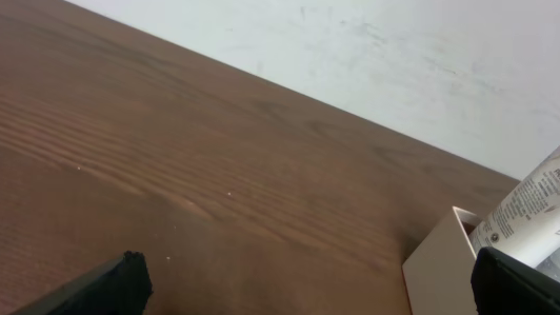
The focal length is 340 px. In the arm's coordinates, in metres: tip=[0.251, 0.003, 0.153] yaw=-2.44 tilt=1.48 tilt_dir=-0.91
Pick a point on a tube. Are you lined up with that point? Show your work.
Tube: at (558, 200)
Where the gripper would land, going straight down: below the image
Error right in the image ~ 0.191 m
Error up in the image ~ 0.113 m
Image right, in the arm's axes = (cos(yaw), sin(yaw)) = (cos(-2.44), sin(-2.44)) = (-0.764, -0.645)
Image up, in the arm's axes = (-sin(yaw), cos(yaw)) = (0.645, -0.764)
Move = error right * image right + error up * image up = 0.191 * (-0.764, -0.645) + 0.113 * (0.645, -0.764) = (-0.073, -0.210) m
New position = tip + move = (0.251, 0.003) + (-0.073, -0.210) = (0.178, -0.207) m
Length of the move = sqrt((-0.073)**2 + (-0.210)**2) = 0.222 m
Lined up (within 0.02 m)? 0.222 >= 0.02, so no
